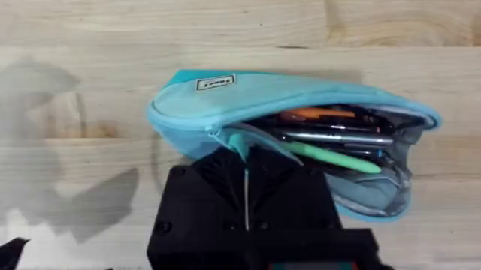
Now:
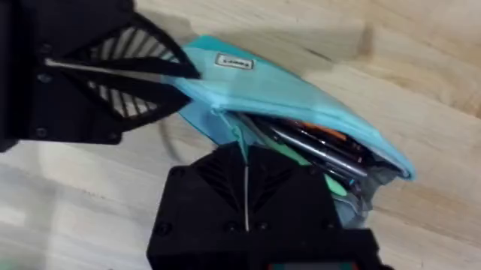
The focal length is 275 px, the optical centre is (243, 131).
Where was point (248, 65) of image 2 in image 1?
[229, 80]
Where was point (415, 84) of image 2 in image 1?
[399, 39]
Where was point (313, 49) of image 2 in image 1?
[287, 45]
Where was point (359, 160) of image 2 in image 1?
[378, 130]
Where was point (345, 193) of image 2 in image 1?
[378, 170]
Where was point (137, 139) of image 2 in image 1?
[151, 195]
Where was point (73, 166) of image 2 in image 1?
[97, 246]
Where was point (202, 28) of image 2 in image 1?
[176, 65]
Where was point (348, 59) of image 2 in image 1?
[324, 41]
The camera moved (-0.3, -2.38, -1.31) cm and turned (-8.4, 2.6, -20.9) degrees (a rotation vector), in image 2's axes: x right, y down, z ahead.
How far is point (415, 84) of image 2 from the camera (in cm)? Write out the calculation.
Same point in image 1: (399, 39)
Lens distortion: small
With the camera's turn undone = (399, 39) rotated by (8.4, -2.6, 20.9) degrees = (420, 58)
Disparity in y = 58 − 84 = -26 px
Pixels from centre = 58 − 131 = -73 px
Depth = (focal length × move down − pixels from centre × move ahead) / disparity = (275 × (-2.38) − (-73) × (-1.31)) / (-26) = (-654.5 − 95.63) / (-26) = -750.13 / (-26) = 28.9 cm
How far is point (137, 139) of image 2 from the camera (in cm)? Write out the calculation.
Same point in image 1: (151, 195)
Lens distortion: small
With the camera's turn undone = (151, 195) rotated by (8.4, -2.6, 20.9) degrees = (129, 116)
Disparity in y = 116 − 139 = -23 px
Pixels from centre = 116 − 131 = -15 px
Depth = (focal length × move down − pixels from centre × move ahead) / disparity = (275 × (-2.38) − (-15) × (-1.31)) / (-23) = (-654.5 − 19.65) / (-23) = -674.15 / (-23) = 29.3 cm
